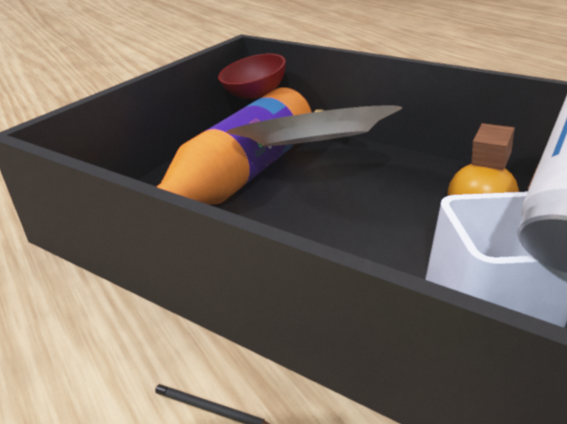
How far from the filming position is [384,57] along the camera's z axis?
609mm

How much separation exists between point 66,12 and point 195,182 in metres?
1.21

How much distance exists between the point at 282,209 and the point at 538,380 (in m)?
0.33

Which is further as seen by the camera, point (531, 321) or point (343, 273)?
point (343, 273)

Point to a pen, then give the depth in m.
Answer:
[213,407], 0.332 m

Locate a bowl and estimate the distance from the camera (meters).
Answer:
[254, 72], 0.673 meters

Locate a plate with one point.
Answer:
(314, 125)

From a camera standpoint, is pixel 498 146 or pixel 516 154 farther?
pixel 516 154

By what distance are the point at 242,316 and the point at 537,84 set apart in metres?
0.42

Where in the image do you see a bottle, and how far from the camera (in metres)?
[228, 155], 0.512 metres

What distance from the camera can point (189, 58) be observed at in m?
0.62

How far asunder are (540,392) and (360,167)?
392mm

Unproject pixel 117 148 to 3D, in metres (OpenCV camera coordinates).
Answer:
(-0.191, -0.074, 0.553)

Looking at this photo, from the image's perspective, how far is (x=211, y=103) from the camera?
2.234 feet

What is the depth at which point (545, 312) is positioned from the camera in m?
0.36

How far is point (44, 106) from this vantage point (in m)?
0.81

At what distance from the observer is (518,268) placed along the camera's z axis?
335 mm

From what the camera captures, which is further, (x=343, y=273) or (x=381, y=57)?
(x=381, y=57)

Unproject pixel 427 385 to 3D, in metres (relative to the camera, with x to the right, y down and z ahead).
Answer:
(0.087, 0.106, 0.295)

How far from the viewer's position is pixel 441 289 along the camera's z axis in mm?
264

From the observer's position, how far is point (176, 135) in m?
0.64
